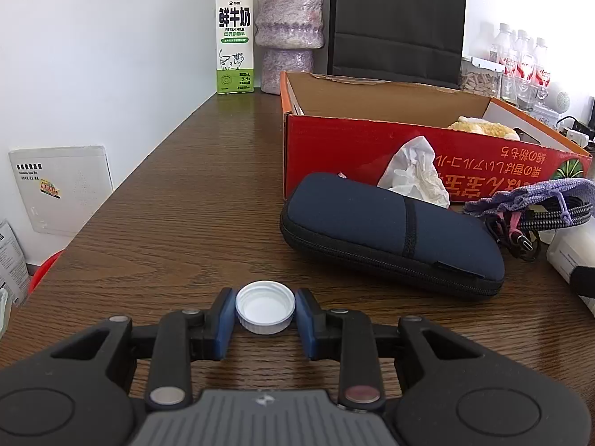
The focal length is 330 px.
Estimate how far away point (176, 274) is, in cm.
19.7
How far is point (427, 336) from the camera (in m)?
0.087
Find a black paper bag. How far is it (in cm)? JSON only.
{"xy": [398, 7], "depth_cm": 49.8}
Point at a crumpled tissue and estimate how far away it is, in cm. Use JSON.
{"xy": [416, 172], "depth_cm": 22.7}
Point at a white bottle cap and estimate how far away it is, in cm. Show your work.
Pixel: (266, 307)
Edges: (265, 280), (265, 335)
Size in the image = 335 − 280 = 55 px
True size ≈ 2.7 cm
Depth = focal length × true size / size in the image = 330 × 2.7 / 55 = 16.2 cm
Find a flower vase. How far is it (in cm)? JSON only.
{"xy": [289, 30], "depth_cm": 53.4}
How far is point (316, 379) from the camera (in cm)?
13.7
